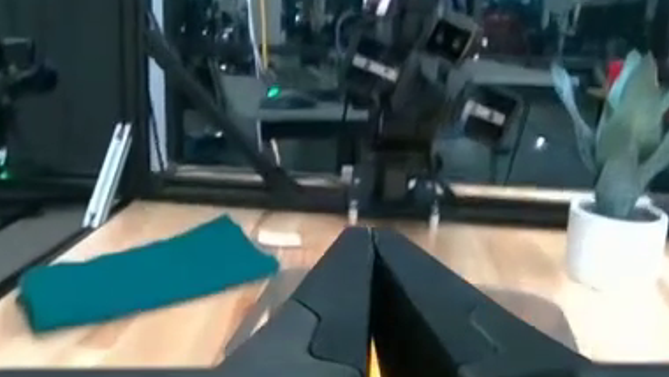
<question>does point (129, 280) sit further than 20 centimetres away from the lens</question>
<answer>yes</answer>
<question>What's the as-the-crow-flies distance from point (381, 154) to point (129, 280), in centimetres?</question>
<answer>35.4 centimetres</answer>
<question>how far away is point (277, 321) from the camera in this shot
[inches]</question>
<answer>2.7 inches</answer>
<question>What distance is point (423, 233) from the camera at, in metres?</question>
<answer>0.736 metres</answer>
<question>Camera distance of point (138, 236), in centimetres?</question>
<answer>67.2 centimetres</answer>
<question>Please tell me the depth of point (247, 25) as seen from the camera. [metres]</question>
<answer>2.997 metres</answer>
